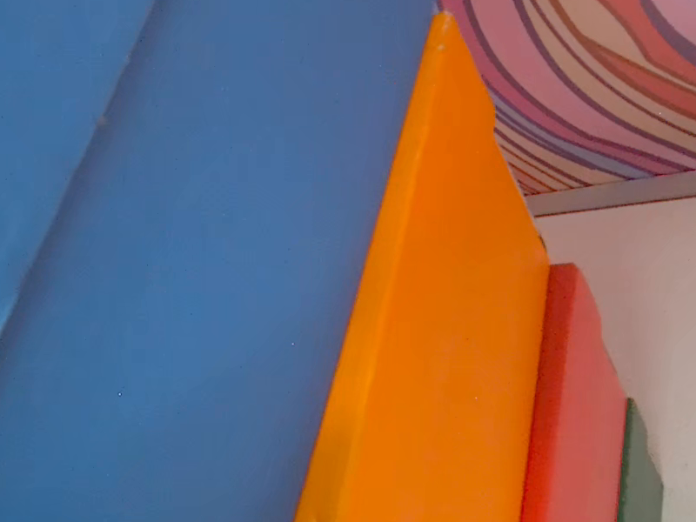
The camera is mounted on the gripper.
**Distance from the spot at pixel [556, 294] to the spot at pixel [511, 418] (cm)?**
6 centimetres

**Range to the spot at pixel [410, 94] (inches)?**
7 inches

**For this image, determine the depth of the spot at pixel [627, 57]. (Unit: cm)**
50 centimetres

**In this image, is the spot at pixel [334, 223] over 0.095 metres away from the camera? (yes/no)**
Yes

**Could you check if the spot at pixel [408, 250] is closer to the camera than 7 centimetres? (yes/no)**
No

